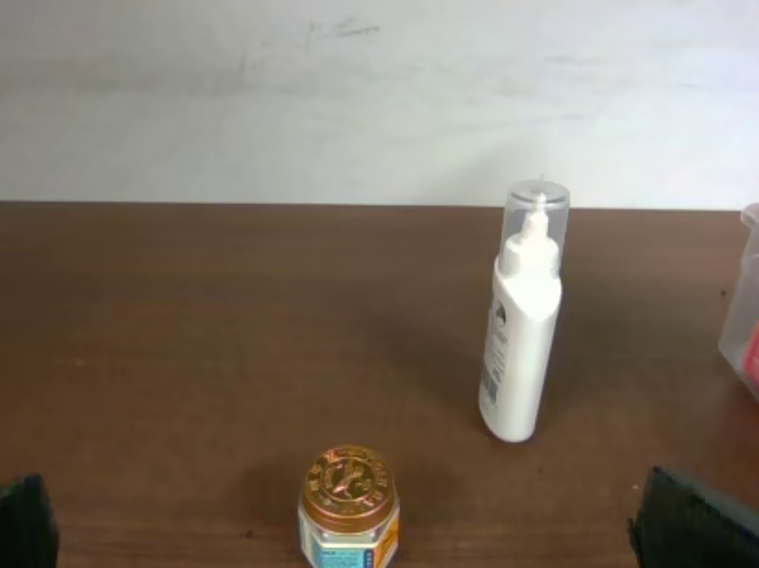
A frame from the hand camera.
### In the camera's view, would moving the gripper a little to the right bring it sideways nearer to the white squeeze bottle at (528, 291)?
yes

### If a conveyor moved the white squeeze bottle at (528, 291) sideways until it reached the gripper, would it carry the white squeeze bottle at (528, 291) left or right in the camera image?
left

